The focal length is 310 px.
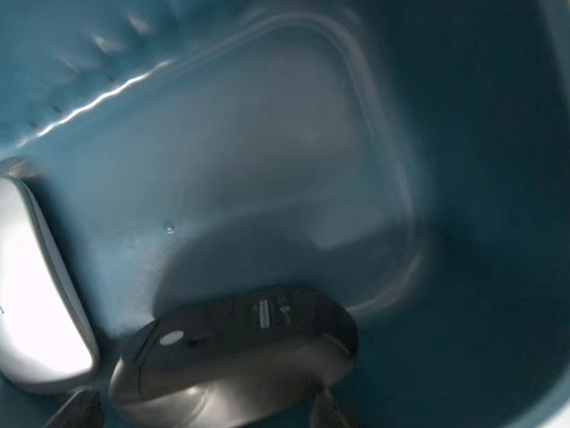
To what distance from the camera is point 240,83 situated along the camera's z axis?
14.1cm

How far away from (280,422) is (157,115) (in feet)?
0.431

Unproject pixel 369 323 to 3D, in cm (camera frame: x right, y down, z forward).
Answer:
(3.7, 4.7, 15.5)

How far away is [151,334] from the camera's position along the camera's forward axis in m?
0.130

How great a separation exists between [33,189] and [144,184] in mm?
62

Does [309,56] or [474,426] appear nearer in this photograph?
[474,426]

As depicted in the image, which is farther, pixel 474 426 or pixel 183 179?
pixel 183 179

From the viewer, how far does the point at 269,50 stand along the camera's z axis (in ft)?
0.458

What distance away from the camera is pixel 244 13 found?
132 millimetres

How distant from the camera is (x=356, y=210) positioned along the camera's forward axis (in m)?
0.151

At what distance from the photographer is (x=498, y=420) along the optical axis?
101 millimetres

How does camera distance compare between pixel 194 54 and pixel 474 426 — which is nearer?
pixel 474 426

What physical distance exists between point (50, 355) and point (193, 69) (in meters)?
0.143

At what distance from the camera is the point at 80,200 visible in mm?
142

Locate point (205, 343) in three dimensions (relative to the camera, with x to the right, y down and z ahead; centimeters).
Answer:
(-3.1, 4.7, 11.6)

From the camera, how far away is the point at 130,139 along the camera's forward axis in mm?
140

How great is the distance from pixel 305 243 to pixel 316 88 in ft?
0.207

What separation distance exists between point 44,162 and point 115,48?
0.071 meters

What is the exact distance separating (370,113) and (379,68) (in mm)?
16

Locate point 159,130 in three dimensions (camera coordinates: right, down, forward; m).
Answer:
(-0.059, -0.037, 0.140)

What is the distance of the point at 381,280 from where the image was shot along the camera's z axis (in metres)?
0.156
